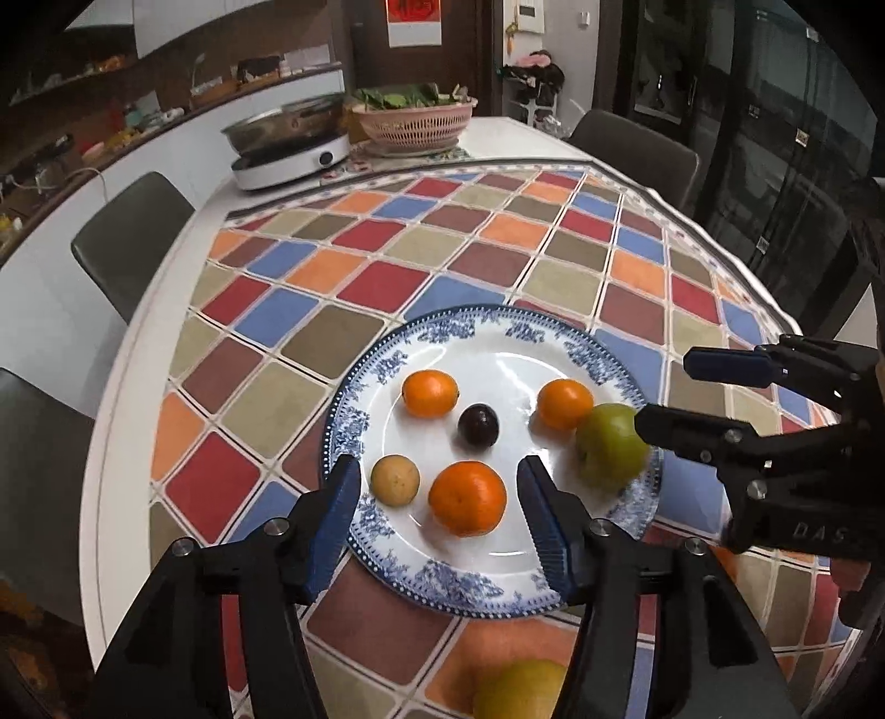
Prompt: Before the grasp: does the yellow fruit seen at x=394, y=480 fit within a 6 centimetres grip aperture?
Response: yes

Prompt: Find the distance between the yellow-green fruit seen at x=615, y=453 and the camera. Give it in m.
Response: 0.157 metres

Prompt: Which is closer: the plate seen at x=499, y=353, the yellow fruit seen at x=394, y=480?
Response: the yellow fruit

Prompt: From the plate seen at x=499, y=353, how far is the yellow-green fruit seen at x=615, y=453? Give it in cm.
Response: 11.8 centimetres

